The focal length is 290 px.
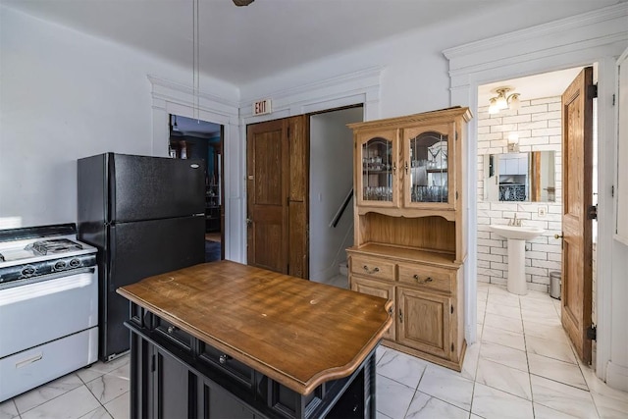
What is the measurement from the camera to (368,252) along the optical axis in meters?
2.46

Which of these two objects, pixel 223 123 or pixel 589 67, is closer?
pixel 589 67

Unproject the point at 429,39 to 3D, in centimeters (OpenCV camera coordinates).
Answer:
(104, -153, 260)

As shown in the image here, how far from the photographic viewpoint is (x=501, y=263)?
3939mm

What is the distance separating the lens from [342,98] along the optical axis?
3.11m

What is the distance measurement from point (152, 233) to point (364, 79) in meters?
2.47

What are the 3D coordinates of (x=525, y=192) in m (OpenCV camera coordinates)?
(2.76, -0.22, 3.77)

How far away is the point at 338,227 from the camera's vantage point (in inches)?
171

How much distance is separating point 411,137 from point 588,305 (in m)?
1.84

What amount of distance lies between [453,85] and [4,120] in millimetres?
3635

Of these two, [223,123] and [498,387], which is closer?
[498,387]

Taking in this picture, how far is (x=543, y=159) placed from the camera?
12.0 ft

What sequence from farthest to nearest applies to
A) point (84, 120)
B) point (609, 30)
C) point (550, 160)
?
point (550, 160) > point (84, 120) > point (609, 30)

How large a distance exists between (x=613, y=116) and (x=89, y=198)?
3932 mm

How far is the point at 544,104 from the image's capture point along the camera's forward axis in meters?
3.63

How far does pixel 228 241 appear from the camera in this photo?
4.01m

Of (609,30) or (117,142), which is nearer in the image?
(609,30)

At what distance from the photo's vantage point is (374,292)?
7.96 ft

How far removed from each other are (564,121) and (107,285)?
4234 millimetres

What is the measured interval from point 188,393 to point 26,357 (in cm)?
158

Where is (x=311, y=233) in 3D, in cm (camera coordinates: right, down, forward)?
(-3, 30, 362)

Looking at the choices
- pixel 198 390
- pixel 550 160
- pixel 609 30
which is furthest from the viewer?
pixel 550 160

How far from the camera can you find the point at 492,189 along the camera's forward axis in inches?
156
